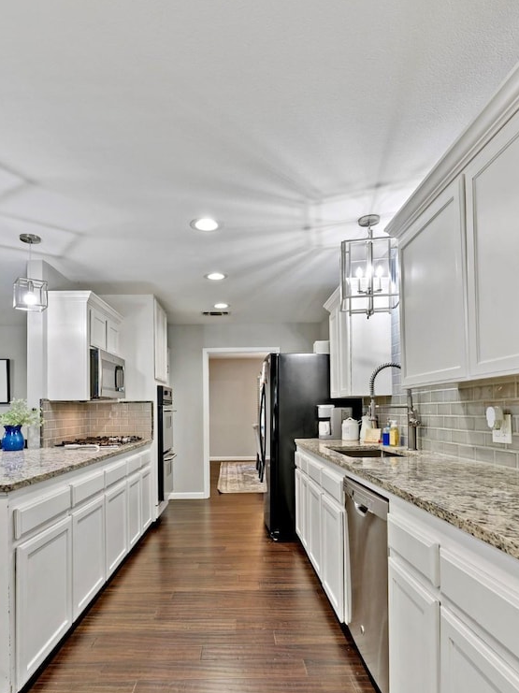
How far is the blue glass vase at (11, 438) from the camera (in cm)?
316.6
